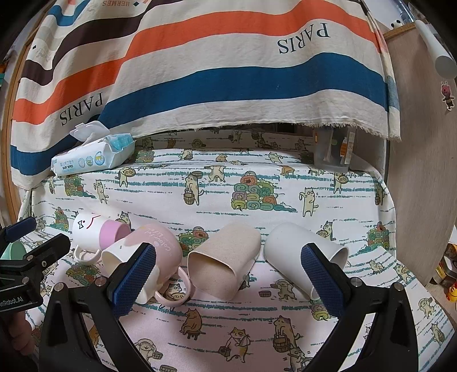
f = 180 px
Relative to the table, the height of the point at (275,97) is 11.0 inches.
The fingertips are 4.7 inches off the table.
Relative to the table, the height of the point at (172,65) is 14.0 inches.
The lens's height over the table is 7.5 inches.
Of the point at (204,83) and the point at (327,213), the point at (327,213) is lower.
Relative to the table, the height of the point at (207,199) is 3.9 inches.
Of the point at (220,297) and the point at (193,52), the point at (220,297) is lower.
